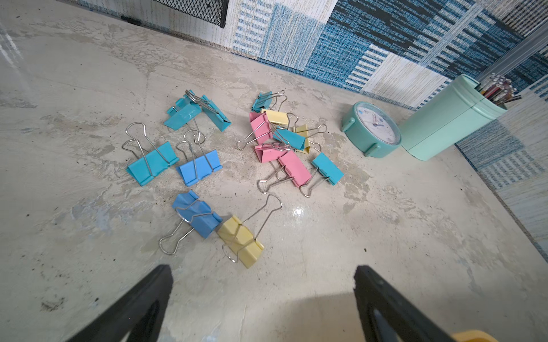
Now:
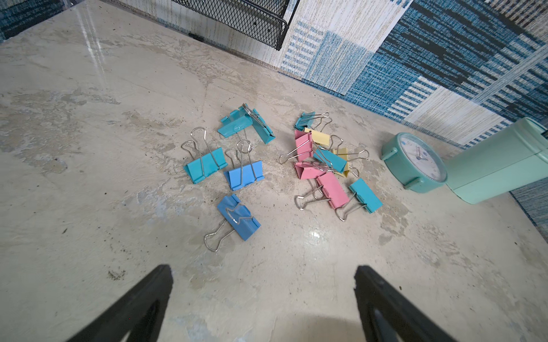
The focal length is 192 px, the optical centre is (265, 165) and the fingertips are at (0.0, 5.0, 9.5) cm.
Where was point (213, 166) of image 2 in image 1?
[161, 163]
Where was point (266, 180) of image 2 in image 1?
[225, 169]
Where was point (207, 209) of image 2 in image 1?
[160, 211]
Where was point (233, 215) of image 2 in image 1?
[189, 212]
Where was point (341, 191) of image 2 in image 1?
[304, 169]
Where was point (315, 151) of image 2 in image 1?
[274, 132]
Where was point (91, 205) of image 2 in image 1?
[10, 232]
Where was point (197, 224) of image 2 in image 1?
[149, 229]
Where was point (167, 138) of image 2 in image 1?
[104, 139]
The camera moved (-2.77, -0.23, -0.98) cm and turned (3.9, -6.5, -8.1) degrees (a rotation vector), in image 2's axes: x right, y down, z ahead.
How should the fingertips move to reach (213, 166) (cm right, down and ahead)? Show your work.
In image 1: (161, 163)
Lens distortion: small
Corrected for the turn = (161, 163) rotated by (-3.9, 6.5, 8.1) degrees = (188, 163)
Parallax in x = 188 - 213 = -25 px
Pixels from centre = 188 - 265 = -77 px
Depth = (focal length × move right - pixels from centre × move ahead) / parallax = (192 × (-2.77) - (-77) × (-0.98)) / (-25) = (-531.84 - 75.46) / (-25) = -607.3 / (-25) = 24.3 cm
Right of the camera = (x - centre x) × depth / focal length = (213 - 265) × 24.3 / 192 = -6.6 cm
Down from the camera = (y - centre y) × depth / focal length = (166 - 165) × 24.3 / 192 = 0.1 cm
Offset = (right, down, depth) - fingertips = (-6.6, 0.1, 24.3) - (0.0, 5.0, 9.5) = (-6.6, -4.9, 14.8) cm
Between the fingers? no
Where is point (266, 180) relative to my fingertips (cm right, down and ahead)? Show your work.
In image 1: (225, 169)
Lens distortion: small
Corrected for the turn = (225, 169) rotated by (-3.9, 6.5, 8.1) degrees = (246, 178)
Parallax in x = 246 - 266 = -20 px
Pixels from centre = 246 - 265 = -19 px
Depth = (focal length × move right - pixels from centre × move ahead) / parallax = (192 × (-2.77) - (-19) × (-0.98)) / (-20) = (-531.84 - 18.62) / (-20) = -550.46 / (-20) = 27.5 cm
Right of the camera ≈ 0.2 cm
Down from the camera ≈ 2.0 cm
Offset = (right, down, depth) - fingertips = (0.2, 2.0, 27.5) - (0.0, 5.0, 9.5) = (0.2, -3.0, 18.0) cm
Between the fingers? no
